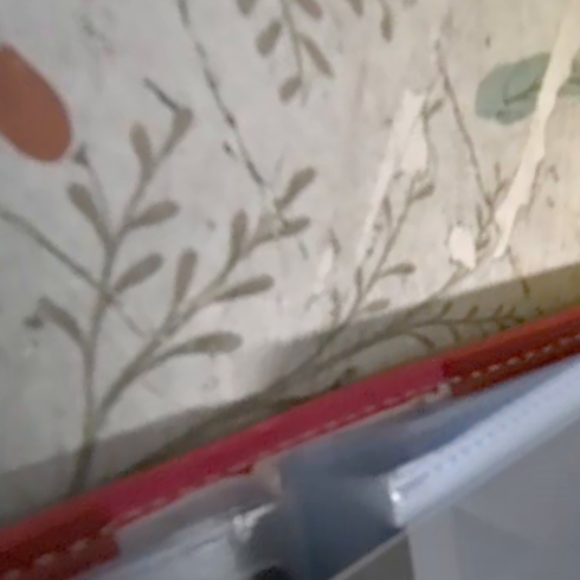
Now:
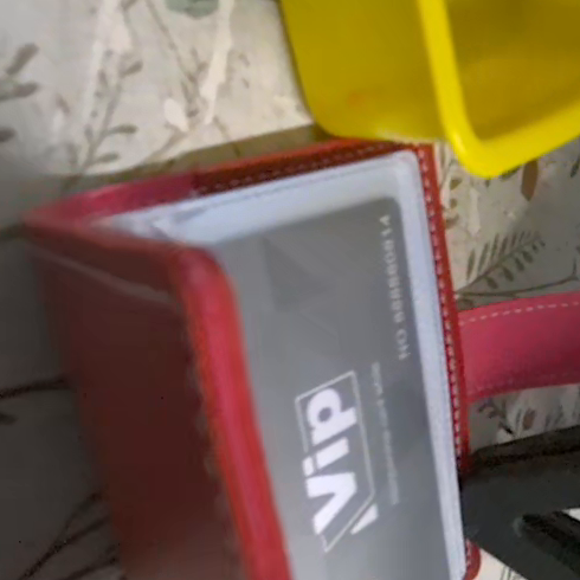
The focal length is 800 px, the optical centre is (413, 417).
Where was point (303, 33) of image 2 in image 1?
out of view
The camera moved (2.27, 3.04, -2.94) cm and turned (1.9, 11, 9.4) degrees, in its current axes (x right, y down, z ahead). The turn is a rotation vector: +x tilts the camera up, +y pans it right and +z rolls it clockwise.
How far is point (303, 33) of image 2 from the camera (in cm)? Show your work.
Same point in image 1: out of view, so can't triangulate
Estimated depth ≈ 14.0 cm
